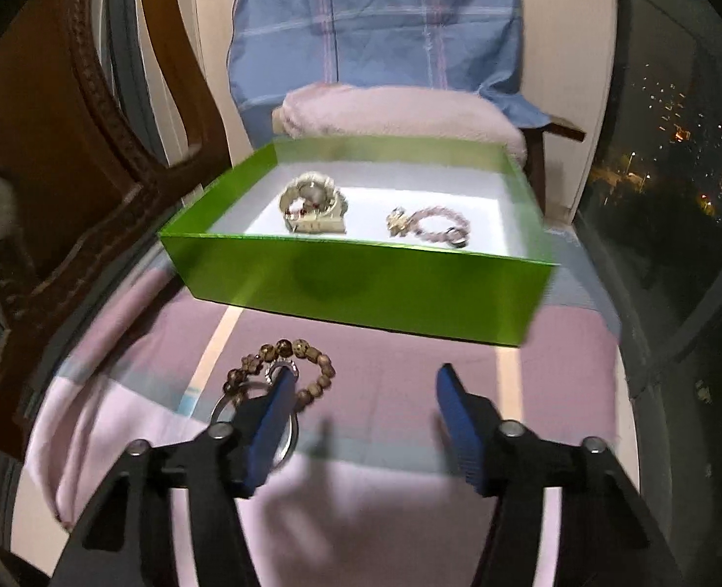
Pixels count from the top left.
1. Which one is more distant from the lens: the point at (198, 457) or the point at (448, 102)?
point at (448, 102)
2. In three-dimensional space, how far apart are the point at (482, 225) and the point at (209, 383)? Give it in centimeters.
27.5
3. Which one is farther, camera-wise: the point at (335, 398) or the point at (411, 69)?
point at (411, 69)
